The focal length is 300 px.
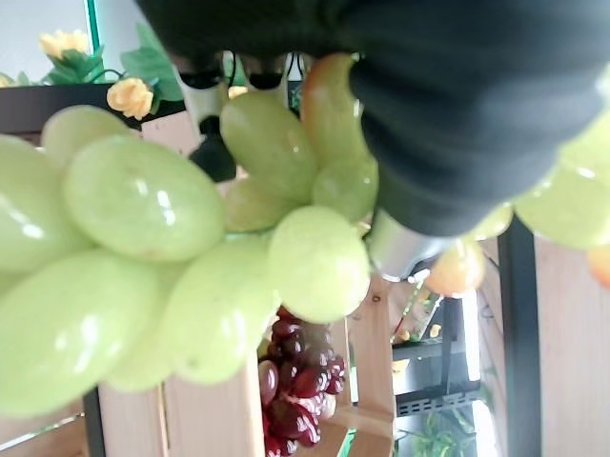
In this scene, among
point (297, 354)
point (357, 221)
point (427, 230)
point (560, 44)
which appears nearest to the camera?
point (560, 44)

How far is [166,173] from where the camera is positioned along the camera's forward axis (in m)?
0.059

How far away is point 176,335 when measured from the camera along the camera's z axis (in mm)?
62

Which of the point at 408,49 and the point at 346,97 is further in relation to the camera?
the point at 346,97

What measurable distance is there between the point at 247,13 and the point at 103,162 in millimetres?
41

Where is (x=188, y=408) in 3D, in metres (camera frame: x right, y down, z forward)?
(-0.065, 0.086, 0.157)

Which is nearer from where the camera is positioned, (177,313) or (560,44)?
(560,44)

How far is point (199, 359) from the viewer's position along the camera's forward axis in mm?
61

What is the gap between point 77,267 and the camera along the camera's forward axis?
0.187 ft

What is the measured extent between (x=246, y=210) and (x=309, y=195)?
2.0 cm

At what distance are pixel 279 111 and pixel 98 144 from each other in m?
0.046

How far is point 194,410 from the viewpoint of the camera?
0.510 feet

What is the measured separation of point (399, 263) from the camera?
2.96 inches

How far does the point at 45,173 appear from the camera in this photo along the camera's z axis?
5.8 centimetres

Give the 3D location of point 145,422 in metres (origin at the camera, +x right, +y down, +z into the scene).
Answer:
(-0.094, 0.100, 0.169)

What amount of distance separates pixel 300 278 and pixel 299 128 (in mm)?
47

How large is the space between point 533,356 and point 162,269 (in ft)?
1.172

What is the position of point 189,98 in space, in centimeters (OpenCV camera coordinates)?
(-4.0, -4.9, 9.9)

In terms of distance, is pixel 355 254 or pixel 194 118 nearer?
pixel 355 254

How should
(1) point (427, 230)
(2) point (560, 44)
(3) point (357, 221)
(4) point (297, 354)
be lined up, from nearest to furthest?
(2) point (560, 44) < (1) point (427, 230) < (3) point (357, 221) < (4) point (297, 354)

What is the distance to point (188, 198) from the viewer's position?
0.061 metres

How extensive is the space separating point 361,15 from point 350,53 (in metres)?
0.036

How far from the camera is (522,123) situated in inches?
1.60
